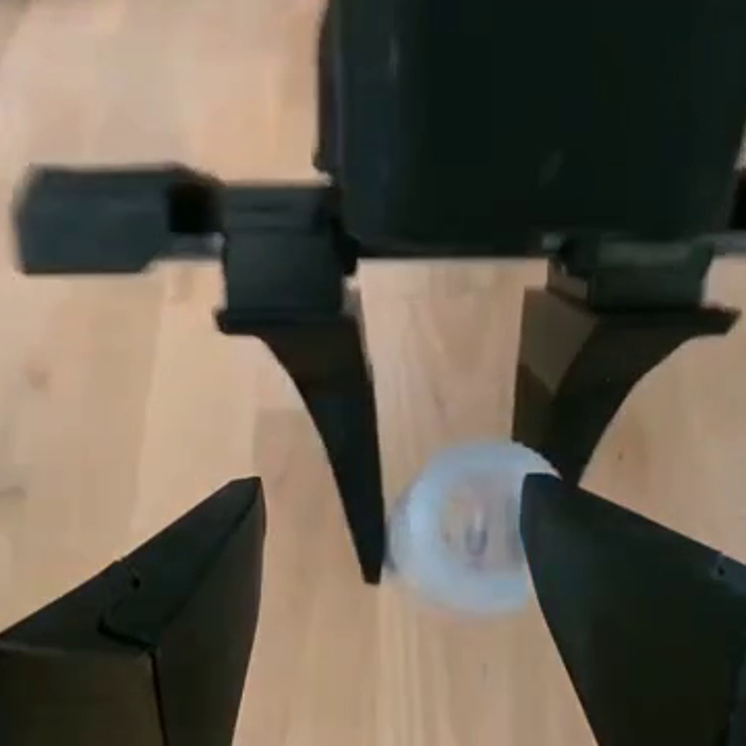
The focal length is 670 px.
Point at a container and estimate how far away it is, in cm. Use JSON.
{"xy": [469, 531], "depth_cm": 13.6}
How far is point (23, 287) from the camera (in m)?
0.315
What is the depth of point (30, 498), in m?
0.271
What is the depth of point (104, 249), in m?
0.134
